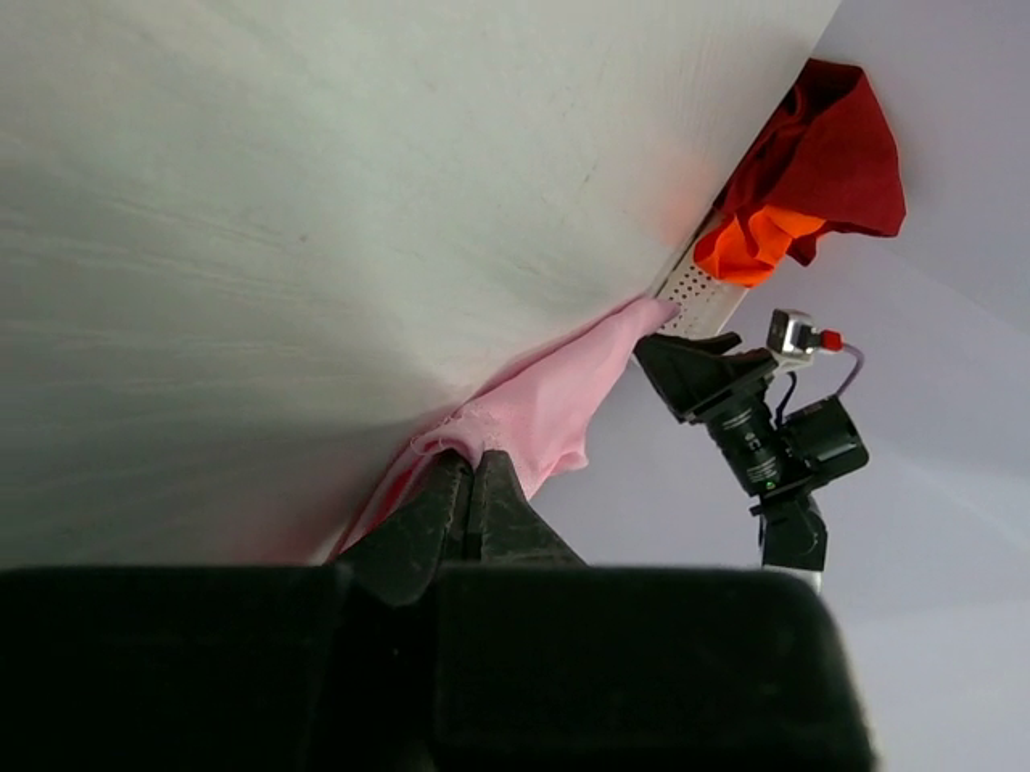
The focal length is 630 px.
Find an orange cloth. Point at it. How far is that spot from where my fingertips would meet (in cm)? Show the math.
Where the fingertips would meet: pixel (480, 463), depth ≈ 14.9 cm
Orange cloth: pixel (734, 253), depth ≈ 70.2 cm
Ahead = object depth − fingertip depth = 70.2 − 14.9 = 55.3 cm
Right of the fingertips ≈ 26.4 cm
Down from the fingertips ≈ -17.1 cm
Straight-line distance = √(ahead² + right² + down²) = √(55.3² + 26.4² + (-17.1)²) = 63.6 cm
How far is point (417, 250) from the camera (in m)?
0.079
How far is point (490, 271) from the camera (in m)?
0.114
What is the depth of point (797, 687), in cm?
3.1
